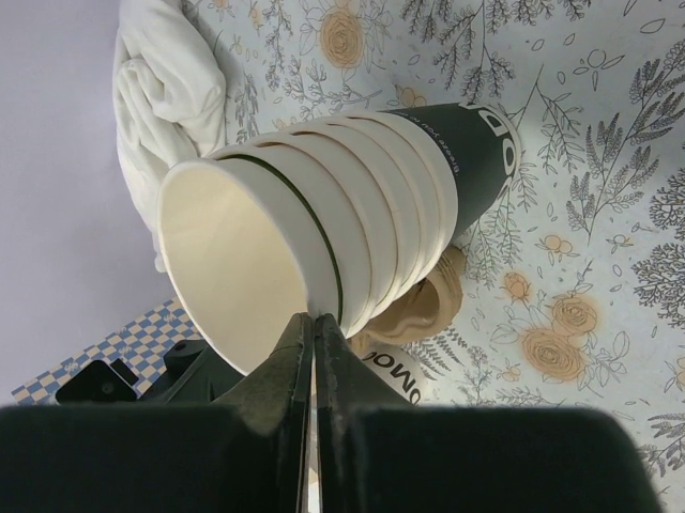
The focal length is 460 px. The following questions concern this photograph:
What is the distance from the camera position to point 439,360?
41.5 centimetres

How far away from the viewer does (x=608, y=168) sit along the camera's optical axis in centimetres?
24.9

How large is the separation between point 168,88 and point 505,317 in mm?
355

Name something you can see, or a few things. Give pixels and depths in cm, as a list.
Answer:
- top cup [228,251]: 19.6 cm

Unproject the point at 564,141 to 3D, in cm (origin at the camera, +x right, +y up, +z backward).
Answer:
(12.0, 6.2, -25.7)

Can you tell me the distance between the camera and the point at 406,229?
0.565 ft

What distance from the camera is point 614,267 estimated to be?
0.27 m

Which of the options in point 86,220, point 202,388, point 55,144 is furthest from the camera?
point 86,220

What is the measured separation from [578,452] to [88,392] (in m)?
0.34

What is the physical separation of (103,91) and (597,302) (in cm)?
50.5

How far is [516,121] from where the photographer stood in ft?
0.89

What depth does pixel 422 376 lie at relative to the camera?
43.5cm

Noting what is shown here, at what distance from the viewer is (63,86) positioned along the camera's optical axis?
451 millimetres

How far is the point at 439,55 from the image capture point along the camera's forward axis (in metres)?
0.28

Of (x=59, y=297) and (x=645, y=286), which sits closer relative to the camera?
(x=645, y=286)

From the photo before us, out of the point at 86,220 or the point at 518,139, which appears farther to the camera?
the point at 86,220

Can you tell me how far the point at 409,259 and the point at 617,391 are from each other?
21.9cm

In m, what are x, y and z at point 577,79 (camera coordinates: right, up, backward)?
(0.118, 0.089, -0.239)
